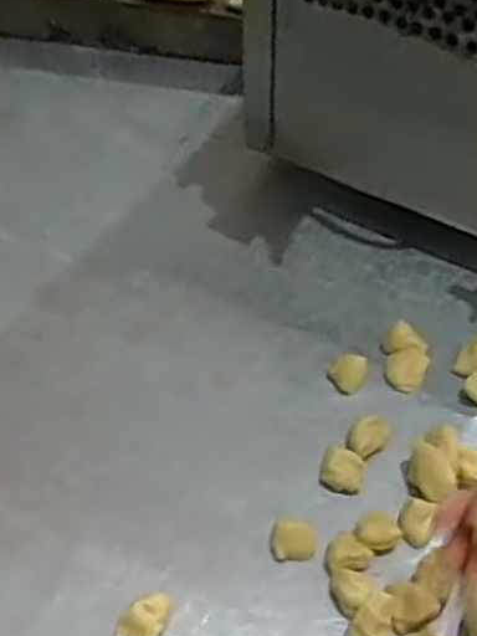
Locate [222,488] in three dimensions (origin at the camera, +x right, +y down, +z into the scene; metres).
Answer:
(-0.013, 0.134, 0.631)

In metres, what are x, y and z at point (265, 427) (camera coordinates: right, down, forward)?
(0.022, 0.092, 0.674)

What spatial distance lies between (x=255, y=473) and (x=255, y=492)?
0.66 inches

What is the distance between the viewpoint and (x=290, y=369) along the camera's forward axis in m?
0.71

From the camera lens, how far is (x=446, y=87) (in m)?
0.70

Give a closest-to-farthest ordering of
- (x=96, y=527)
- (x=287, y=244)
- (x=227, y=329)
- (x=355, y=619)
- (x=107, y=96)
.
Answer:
(x=355, y=619), (x=96, y=527), (x=227, y=329), (x=287, y=244), (x=107, y=96)

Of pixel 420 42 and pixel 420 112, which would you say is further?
pixel 420 112

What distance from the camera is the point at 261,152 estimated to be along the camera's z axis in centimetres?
86.8

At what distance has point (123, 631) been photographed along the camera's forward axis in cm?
53.7

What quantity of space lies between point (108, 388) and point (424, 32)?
1.229ft

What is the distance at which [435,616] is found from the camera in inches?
21.12

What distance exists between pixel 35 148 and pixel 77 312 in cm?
21.8

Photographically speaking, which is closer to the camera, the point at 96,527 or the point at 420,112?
the point at 96,527

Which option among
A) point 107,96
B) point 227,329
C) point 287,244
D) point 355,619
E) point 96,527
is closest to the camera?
point 355,619

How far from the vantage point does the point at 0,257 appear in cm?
81.1

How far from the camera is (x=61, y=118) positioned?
925mm

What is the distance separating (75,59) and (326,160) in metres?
0.34

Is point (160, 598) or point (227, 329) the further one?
point (227, 329)

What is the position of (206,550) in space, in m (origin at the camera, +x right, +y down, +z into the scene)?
(-0.024, 0.172, 0.589)

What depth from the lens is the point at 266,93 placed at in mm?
812

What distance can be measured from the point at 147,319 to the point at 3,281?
0.490 feet

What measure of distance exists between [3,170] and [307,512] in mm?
479

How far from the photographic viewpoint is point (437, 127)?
0.76m
